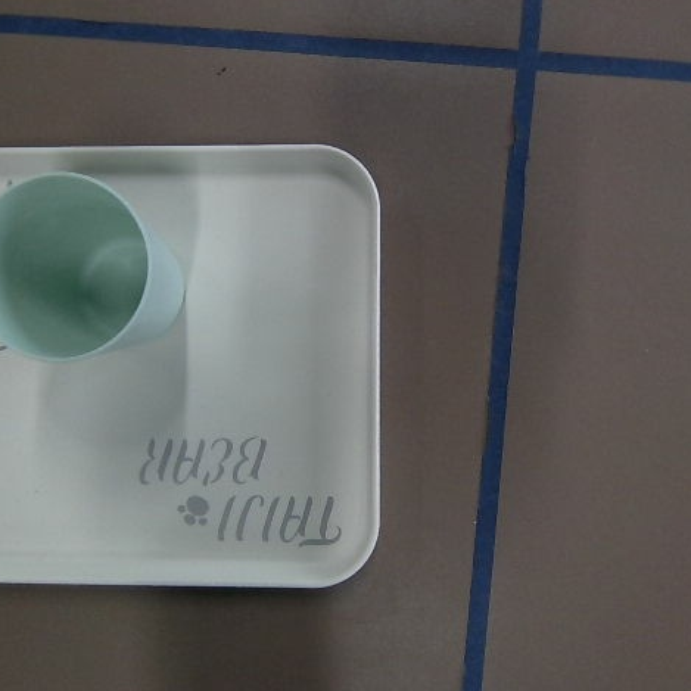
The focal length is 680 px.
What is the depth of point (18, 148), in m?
0.356
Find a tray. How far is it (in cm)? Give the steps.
Position in the image: (204, 456)
Endpoints: (131, 148), (131, 582)
Apparent size = 582 - 148 = 434 px
True size ~ 22.5 cm
Distance from the camera = focal length * true size / apparent size = 680 * 22.5 / 434 = 35.3 cm
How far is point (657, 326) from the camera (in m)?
0.349
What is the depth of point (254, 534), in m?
0.351
